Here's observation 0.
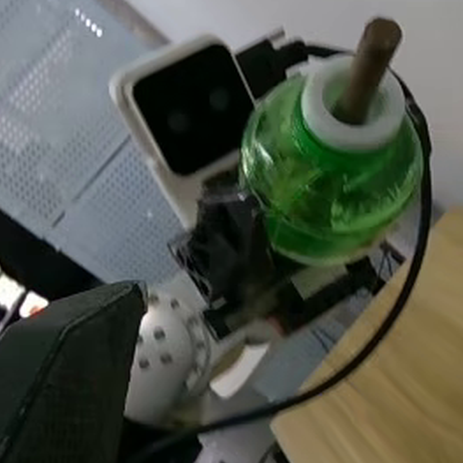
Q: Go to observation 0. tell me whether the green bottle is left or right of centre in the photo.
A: Right.
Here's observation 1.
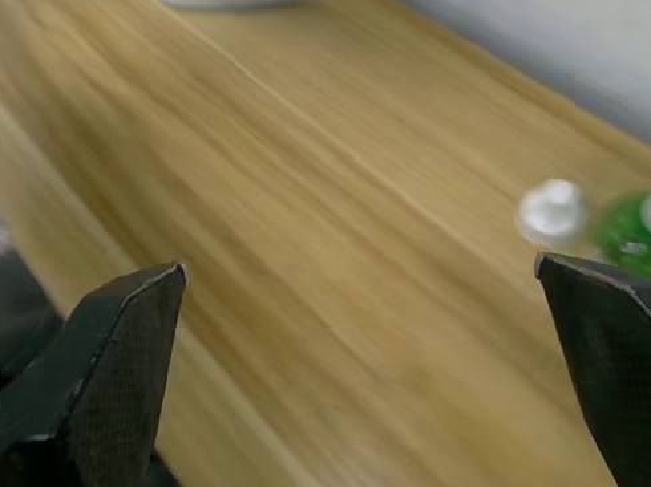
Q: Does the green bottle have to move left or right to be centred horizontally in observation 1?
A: Left.
